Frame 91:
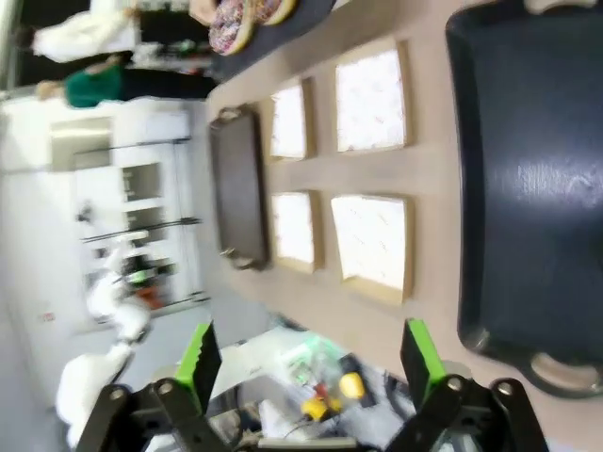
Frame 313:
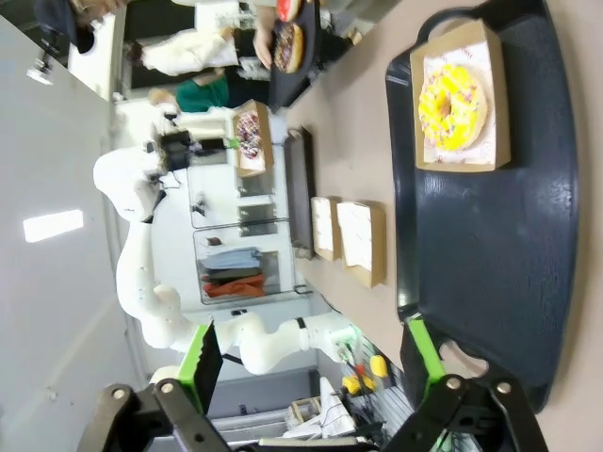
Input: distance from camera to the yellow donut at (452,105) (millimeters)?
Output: About 300mm.
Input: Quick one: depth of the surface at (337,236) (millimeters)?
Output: Estimated at 759mm.
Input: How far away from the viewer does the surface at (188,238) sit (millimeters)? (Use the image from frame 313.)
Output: The depth is 4384mm.
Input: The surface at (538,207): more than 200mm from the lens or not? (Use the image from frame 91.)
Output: yes
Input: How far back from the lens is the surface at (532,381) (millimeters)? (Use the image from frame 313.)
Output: Depth: 260mm.
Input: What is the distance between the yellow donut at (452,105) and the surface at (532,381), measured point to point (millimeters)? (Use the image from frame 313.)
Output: Looks like 289mm.
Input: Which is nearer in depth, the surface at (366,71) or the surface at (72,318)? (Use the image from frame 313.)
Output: The surface at (366,71) is nearer the lens.
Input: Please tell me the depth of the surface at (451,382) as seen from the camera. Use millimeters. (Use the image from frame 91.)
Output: The depth is 90mm.
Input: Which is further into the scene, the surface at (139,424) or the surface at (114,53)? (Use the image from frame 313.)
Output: The surface at (114,53) lies farther out.
